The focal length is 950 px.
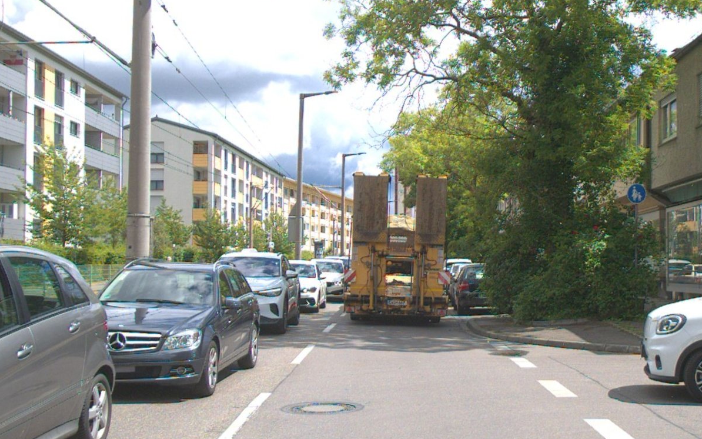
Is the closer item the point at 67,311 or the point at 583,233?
the point at 67,311

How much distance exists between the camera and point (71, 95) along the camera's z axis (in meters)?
66.4

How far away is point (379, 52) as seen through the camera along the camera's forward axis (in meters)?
27.9

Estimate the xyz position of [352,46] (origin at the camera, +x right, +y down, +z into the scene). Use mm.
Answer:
(46, -4079, 23643)

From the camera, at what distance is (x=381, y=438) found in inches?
332

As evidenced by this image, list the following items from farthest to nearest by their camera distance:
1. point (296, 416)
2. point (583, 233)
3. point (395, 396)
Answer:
point (583, 233) > point (395, 396) > point (296, 416)

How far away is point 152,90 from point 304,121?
28.9 m

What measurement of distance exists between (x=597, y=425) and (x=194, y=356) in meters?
4.33

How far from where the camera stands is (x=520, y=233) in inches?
877

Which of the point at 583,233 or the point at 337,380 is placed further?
the point at 583,233

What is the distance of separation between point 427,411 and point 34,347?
455cm

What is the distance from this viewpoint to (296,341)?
18597 mm

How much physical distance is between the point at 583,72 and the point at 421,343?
7228mm

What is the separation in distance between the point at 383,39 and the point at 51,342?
17.7 meters

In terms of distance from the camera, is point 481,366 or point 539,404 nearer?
point 539,404

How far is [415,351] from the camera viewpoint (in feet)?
54.4

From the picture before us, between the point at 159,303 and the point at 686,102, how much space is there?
16.4 m

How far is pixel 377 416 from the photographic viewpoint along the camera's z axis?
965 cm

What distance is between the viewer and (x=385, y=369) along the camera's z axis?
44.6 feet

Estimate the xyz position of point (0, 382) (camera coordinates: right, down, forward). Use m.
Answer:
(-2.13, 0.94, 5.92)

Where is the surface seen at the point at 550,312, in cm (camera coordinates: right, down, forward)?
(448, 198, 2102)

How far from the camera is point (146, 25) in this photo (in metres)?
20.9

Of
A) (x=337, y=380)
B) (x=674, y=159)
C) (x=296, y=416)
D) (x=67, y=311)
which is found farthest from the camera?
(x=674, y=159)
